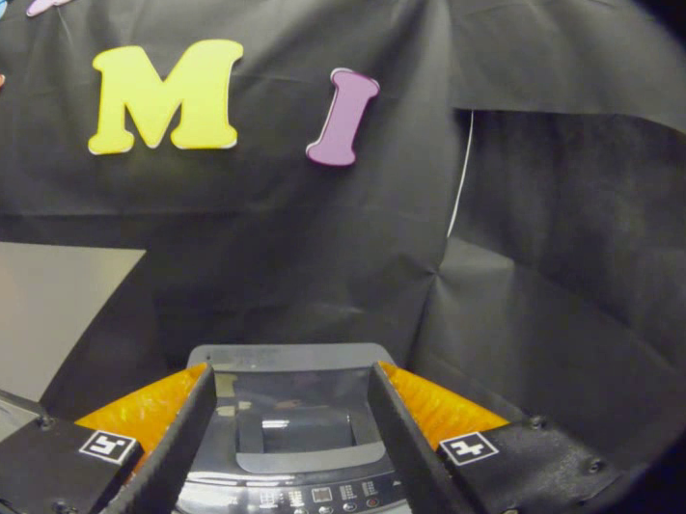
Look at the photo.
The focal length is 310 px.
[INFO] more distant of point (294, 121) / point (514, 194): point (514, 194)
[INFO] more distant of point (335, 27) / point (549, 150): point (549, 150)
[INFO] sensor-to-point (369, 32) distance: 472 millimeters
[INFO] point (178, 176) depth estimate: 487 millimeters
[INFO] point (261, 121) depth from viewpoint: 496 millimeters
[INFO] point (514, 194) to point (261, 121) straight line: 581 millimeters
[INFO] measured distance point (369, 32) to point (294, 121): 293 millimeters
